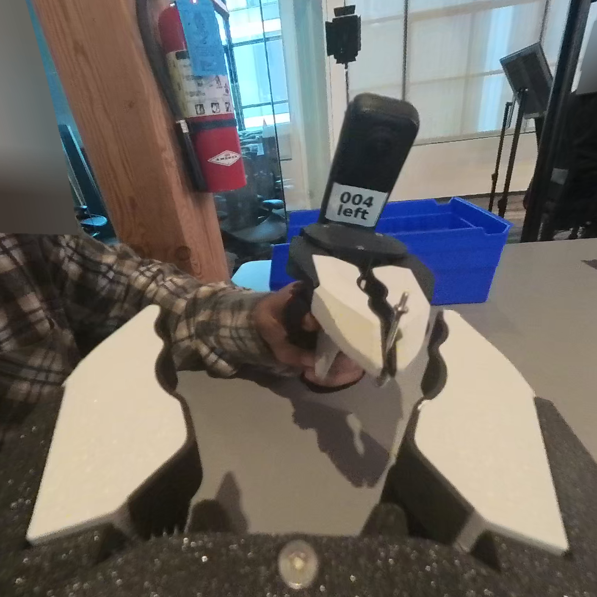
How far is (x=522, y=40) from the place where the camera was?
13.902ft

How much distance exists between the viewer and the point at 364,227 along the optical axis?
267 mm

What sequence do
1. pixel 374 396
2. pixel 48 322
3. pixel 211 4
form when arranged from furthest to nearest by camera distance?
pixel 211 4 > pixel 48 322 > pixel 374 396

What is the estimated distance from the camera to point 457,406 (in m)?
0.079

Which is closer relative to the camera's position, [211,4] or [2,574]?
[2,574]

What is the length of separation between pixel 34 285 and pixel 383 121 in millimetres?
359

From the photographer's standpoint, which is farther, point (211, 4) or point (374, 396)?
point (211, 4)

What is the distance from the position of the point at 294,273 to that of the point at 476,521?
0.159 meters

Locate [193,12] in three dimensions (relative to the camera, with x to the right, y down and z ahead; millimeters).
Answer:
(-175, -471, 620)

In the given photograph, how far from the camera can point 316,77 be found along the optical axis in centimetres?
433.2

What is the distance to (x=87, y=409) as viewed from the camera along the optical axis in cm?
7.6

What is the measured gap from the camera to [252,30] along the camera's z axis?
422.1 centimetres

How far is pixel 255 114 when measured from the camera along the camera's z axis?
4546 mm

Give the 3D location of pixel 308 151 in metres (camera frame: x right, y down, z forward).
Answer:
(0.137, -1.855, 4.632)

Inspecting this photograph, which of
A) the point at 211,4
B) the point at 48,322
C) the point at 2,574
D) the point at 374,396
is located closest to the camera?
the point at 2,574

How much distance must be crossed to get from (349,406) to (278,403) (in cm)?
6.6

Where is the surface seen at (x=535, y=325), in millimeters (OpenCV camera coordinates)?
(271, 34, 386)

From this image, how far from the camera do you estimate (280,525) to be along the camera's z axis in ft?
0.667

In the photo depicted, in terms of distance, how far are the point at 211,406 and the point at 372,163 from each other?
24.7 centimetres

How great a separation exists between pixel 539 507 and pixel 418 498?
0.068 feet

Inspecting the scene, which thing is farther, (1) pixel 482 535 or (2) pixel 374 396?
(2) pixel 374 396

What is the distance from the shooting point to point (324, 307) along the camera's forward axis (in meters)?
0.169

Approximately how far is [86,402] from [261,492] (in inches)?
7.40
